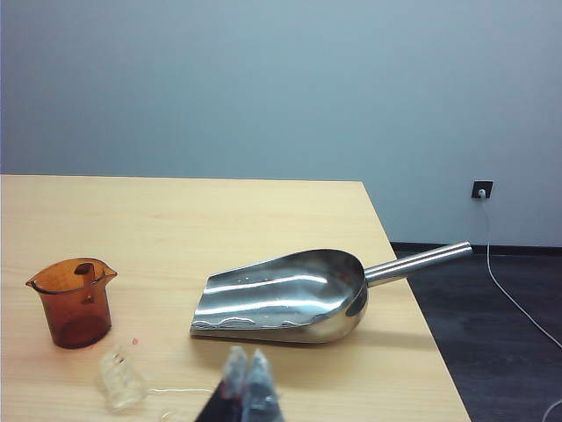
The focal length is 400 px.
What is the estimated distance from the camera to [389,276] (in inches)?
14.65

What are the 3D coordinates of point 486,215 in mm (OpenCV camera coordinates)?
(1013, 31, 2034)

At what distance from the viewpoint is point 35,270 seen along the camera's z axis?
0.47 metres

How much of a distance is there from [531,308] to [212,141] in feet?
5.09

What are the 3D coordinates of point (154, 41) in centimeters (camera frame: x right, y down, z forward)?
(-55.2, -70.1, 167.8)

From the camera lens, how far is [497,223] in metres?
2.05

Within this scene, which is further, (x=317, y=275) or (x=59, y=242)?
(x=59, y=242)

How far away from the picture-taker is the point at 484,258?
2.05 m

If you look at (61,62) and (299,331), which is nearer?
(299,331)

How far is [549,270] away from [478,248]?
0.33 meters

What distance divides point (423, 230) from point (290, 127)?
0.88 metres

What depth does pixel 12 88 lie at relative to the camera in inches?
68.98

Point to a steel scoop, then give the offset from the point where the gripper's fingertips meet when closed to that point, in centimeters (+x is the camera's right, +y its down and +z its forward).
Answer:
[290,298], offset (1.3, 5.0, 29.7)

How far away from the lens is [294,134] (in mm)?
1852

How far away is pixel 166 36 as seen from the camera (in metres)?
1.67

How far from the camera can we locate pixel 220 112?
1.80 metres

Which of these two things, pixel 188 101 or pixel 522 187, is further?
pixel 522 187

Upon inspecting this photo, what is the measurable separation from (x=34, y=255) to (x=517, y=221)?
214.7 centimetres

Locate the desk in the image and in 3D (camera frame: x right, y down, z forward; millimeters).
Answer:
[220,212], at (-105, 4, 640)
